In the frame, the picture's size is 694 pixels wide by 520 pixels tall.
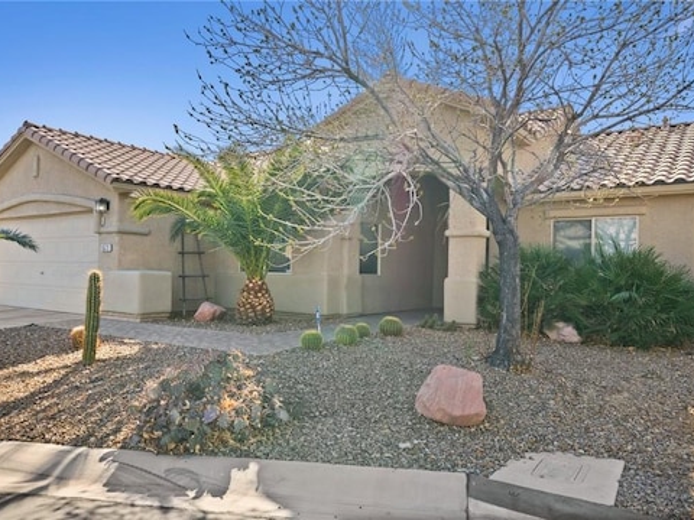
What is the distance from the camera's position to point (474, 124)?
9.04 meters

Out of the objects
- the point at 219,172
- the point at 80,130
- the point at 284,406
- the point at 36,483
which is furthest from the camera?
the point at 80,130

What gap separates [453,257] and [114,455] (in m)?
8.32

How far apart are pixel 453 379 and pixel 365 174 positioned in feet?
12.3

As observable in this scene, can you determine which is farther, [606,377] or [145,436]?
[606,377]

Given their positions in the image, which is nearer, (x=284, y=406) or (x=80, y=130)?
(x=284, y=406)

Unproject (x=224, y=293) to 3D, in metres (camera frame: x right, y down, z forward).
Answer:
(-3.32, 0.92, 15.27)

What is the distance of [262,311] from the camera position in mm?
12226

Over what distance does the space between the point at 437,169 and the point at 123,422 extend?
5.00 meters

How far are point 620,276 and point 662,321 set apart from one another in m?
1.02

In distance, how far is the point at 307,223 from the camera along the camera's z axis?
10.7m

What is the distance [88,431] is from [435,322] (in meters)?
7.34

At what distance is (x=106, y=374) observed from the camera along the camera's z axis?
7336 mm

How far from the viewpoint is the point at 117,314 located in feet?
43.9

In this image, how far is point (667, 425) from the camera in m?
5.77

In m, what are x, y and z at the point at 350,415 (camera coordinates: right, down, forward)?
(0.04, 1.62, 5.82)

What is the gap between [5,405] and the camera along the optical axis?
20.9ft

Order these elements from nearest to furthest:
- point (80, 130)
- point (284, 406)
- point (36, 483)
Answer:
point (36, 483) → point (284, 406) → point (80, 130)

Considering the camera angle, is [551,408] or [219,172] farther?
[219,172]

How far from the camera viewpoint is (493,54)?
7442 millimetres

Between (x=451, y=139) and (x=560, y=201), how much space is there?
5.14 m

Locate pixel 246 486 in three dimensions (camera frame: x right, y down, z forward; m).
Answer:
(-0.81, 1.84, 4.56)

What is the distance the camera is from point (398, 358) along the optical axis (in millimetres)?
7837
